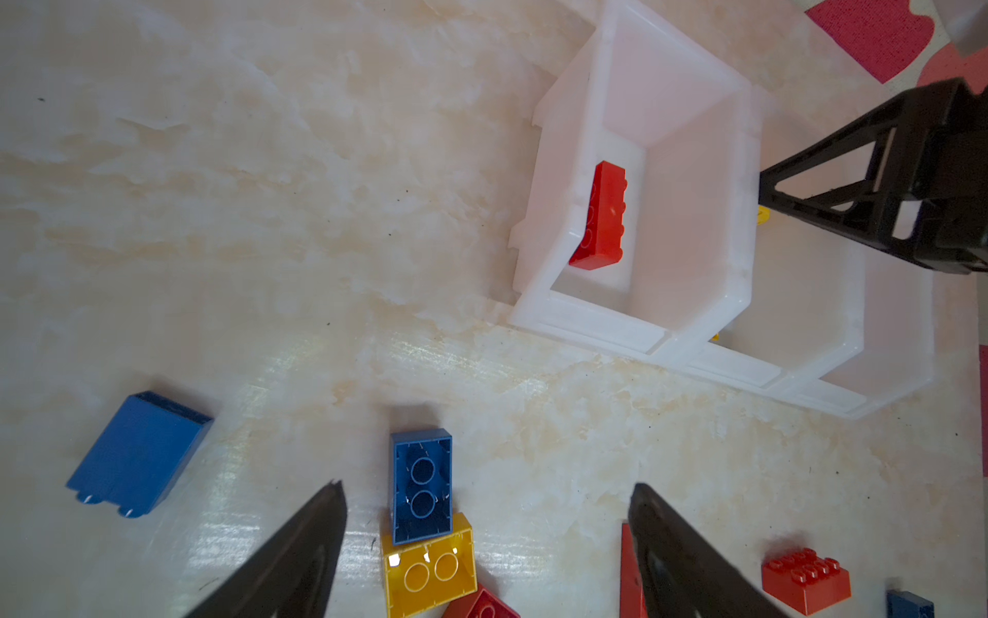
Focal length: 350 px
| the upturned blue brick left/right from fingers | 33 millimetres left |
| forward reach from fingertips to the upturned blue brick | 65 millimetres |
